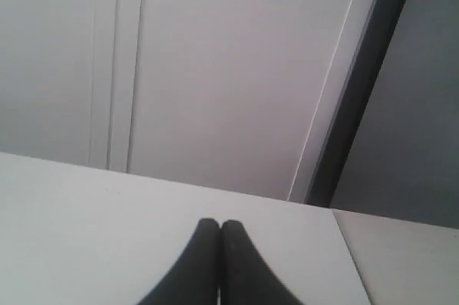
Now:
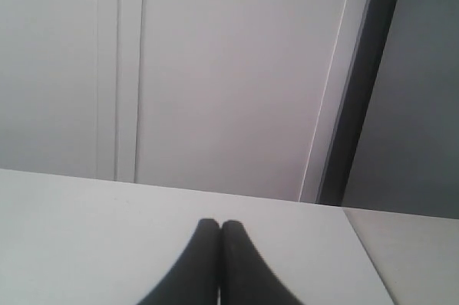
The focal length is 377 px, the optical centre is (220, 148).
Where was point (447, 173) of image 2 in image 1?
[439, 175]
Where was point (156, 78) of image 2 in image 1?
[154, 62]
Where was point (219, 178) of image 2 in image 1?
[213, 166]
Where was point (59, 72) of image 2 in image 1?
[55, 50]
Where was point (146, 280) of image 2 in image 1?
[133, 278]
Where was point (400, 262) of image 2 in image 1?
[384, 270]
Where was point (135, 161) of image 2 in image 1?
[129, 144]
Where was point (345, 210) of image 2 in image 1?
[334, 212]
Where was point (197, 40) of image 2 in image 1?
[198, 27]
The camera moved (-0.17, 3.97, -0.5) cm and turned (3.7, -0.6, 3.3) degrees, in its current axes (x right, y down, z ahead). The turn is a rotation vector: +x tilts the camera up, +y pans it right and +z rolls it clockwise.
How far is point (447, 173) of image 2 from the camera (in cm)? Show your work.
In image 1: (439, 175)
Lens distortion: small
Corrected for the turn = (439, 175) rotated by (-3.7, 0.6, -3.3) degrees = (447, 187)
Disparity in y = 187 - 173 = 14 px
Pixels from centre = 187 - 148 = 39 px
Depth = (focal length · move down - pixels from centre · move ahead) / disparity = (377 · 3.97 - 39 · (-0.5)) / 14 = (1496.69 - (-19.5)) / 14 = 1516.19 / 14 = 108.3 cm
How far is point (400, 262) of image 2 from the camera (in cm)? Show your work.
In image 1: (384, 270)
Lens distortion: small
Corrected for the turn = (384, 270) rotated by (-3.7, 0.6, -3.3) degrees = (400, 288)
Disparity in y = 288 - 262 = 26 px
Pixels from centre = 288 - 148 = 140 px
Depth = (focal length · move down - pixels from centre · move ahead) / disparity = (377 · 3.97 - 140 · (-0.5)) / 26 = (1496.69 - (-70)) / 26 = 1566.69 / 26 = 60.3 cm
